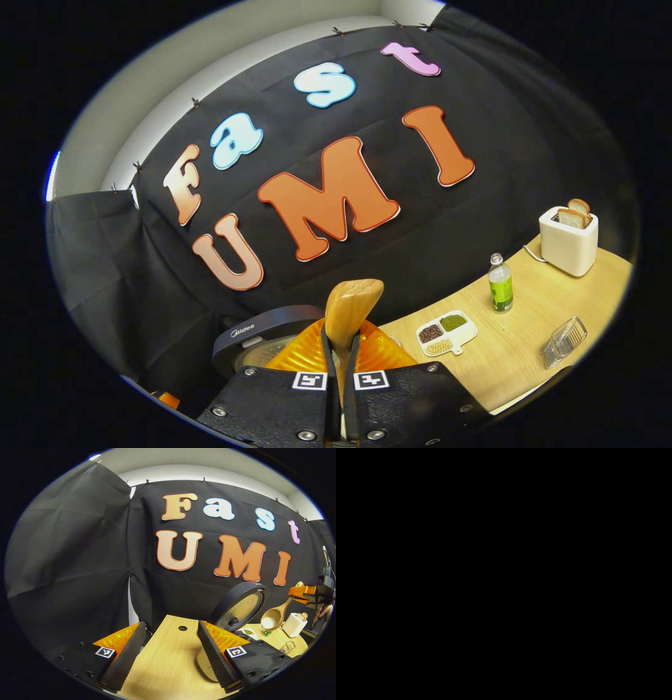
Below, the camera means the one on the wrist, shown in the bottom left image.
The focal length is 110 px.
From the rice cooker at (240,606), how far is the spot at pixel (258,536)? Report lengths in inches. About 24 in apart.
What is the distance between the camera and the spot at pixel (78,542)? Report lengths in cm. I'd say 43 cm.
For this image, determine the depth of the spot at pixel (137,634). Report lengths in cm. About 11 cm.
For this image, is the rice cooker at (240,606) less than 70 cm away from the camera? Yes
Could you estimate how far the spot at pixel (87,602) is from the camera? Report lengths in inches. It's about 20 in away.
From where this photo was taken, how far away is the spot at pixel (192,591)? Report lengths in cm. I'd say 78 cm.
